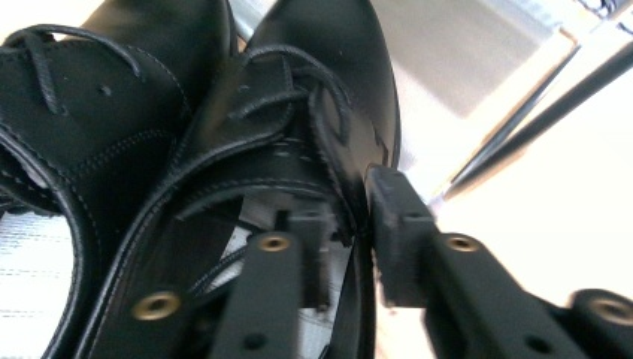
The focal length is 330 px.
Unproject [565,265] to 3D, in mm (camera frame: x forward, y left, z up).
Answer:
(208, -161, -56)

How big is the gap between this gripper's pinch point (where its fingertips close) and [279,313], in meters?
0.062

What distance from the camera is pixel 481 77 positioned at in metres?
0.266

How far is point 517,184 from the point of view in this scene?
9.02 inches

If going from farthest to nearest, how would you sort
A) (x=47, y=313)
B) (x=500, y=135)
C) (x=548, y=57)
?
(x=548, y=57)
(x=500, y=135)
(x=47, y=313)

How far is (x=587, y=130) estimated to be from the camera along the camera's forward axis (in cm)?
26.0

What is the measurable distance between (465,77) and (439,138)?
2.72 inches

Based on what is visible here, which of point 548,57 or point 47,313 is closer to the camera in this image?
point 47,313

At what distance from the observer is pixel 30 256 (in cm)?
13.9

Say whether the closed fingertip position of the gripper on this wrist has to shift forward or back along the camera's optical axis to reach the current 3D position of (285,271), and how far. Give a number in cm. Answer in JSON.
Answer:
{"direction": "back", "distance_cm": 4.8}

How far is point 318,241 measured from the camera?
3.14 inches

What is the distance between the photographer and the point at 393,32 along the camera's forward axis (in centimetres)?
27.1

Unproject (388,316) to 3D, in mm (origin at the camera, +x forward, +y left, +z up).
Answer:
(172, -39, -73)

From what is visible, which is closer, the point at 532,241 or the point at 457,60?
the point at 532,241

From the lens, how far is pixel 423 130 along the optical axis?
0.765 feet

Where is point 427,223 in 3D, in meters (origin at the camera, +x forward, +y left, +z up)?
(0.076, -0.026, -0.010)

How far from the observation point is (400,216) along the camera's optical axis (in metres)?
0.078

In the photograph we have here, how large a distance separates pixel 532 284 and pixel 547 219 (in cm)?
5.0

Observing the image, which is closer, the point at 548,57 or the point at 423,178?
the point at 423,178

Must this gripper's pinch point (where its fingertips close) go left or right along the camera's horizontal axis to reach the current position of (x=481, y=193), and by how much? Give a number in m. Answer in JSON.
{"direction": "right", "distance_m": 0.104}

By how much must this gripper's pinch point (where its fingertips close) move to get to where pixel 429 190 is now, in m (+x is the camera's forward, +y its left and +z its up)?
(0.101, -0.066, -0.001)

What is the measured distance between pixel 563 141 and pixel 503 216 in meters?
0.094

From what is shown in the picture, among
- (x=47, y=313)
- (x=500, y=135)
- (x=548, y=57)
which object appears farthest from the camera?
(x=548, y=57)

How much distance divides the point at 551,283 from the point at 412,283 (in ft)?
0.596

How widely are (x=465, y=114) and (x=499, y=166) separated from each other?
117 mm

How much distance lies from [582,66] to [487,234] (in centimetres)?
20.7

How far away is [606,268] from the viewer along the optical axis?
212 mm
